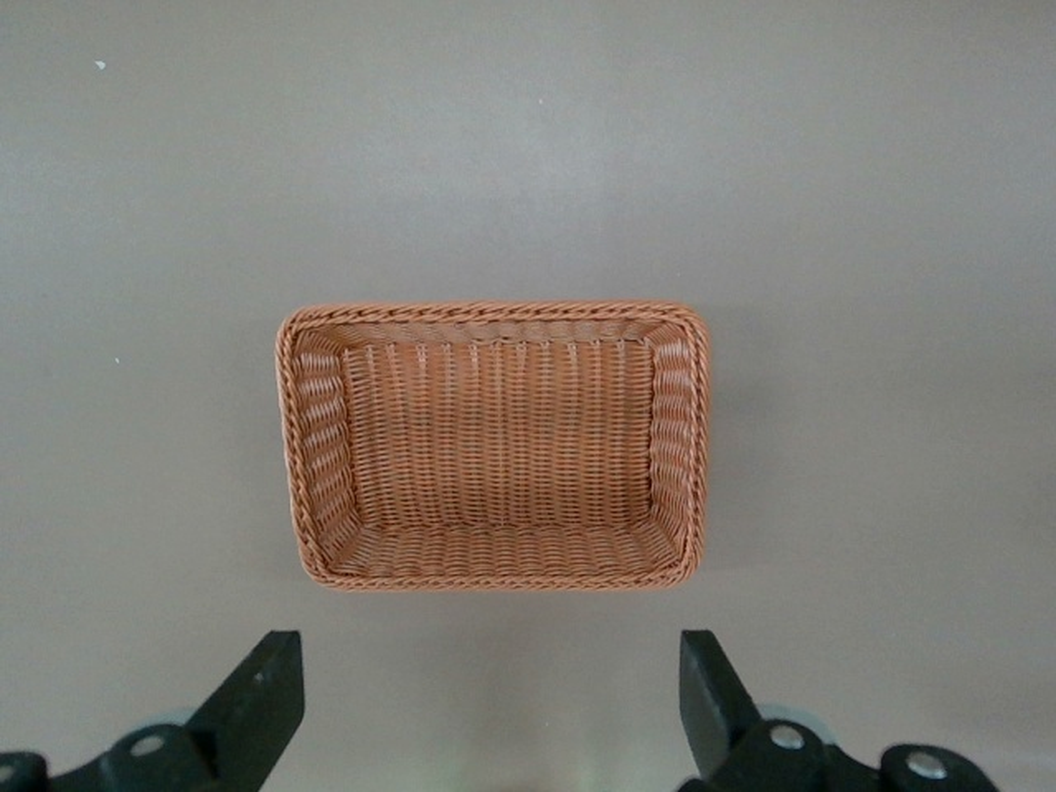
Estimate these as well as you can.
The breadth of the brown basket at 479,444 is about 23.9 cm.
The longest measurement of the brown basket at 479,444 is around 34.0 cm.
